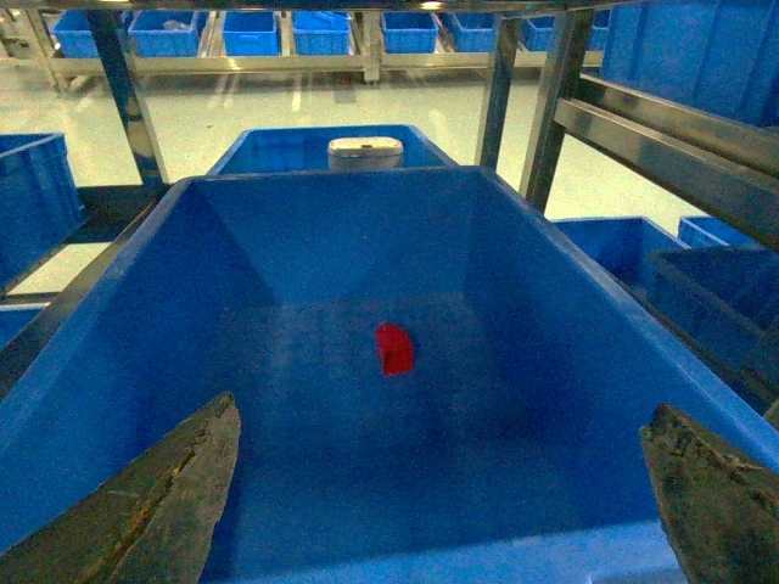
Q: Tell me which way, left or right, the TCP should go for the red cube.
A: Left.
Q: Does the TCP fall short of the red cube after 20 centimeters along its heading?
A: Yes.
